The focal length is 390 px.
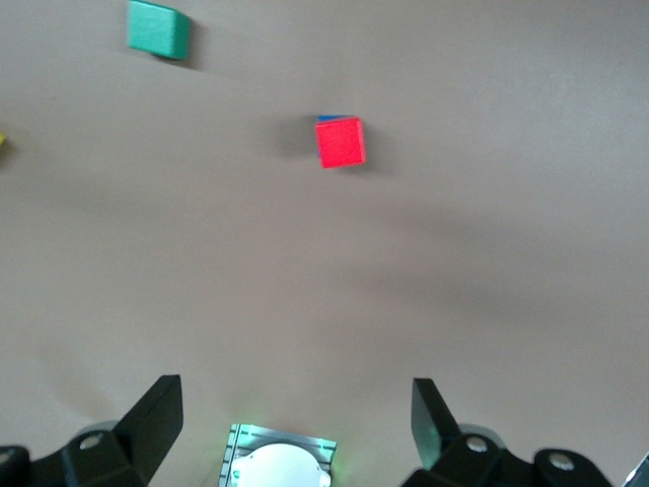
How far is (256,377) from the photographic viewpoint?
66.0cm

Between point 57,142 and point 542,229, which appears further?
point 542,229

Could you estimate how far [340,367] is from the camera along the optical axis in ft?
2.151

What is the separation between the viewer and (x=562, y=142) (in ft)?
1.736

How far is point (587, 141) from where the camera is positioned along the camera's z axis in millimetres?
529

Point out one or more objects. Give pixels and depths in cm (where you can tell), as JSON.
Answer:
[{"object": "blue block", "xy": [331, 118]}, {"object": "red block", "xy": [339, 142], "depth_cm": 45.3}]

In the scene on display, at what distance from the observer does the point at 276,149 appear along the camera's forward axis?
20.69 inches

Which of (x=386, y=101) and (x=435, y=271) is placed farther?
(x=435, y=271)

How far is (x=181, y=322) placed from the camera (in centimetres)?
61.9

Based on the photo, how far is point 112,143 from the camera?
1.700 ft

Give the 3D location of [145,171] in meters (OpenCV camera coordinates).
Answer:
(-0.248, -0.100, 0.533)

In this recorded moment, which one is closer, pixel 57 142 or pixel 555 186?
pixel 57 142

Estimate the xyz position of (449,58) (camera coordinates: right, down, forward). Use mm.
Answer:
(154, -234, 489)

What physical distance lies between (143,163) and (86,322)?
28.0 cm

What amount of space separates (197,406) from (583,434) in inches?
27.77

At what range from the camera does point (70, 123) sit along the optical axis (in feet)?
1.666

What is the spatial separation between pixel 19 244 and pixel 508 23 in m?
0.728

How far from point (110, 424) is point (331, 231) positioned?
1.750 feet
